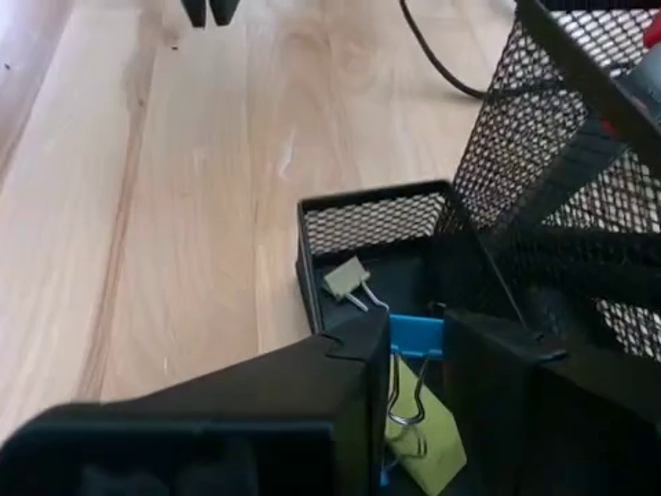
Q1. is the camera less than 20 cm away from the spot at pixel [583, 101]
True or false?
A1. true

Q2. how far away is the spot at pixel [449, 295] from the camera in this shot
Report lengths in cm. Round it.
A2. Roughly 16 cm.

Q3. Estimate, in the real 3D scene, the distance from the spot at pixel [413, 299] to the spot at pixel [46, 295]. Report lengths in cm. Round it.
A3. 13 cm

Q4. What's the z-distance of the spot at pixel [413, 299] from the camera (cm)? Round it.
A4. Estimated at 16 cm.

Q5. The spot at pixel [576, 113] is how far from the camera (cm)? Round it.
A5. Somewhere near 9 cm.

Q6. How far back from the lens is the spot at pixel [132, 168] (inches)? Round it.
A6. Roughly 8 in from the viewpoint.

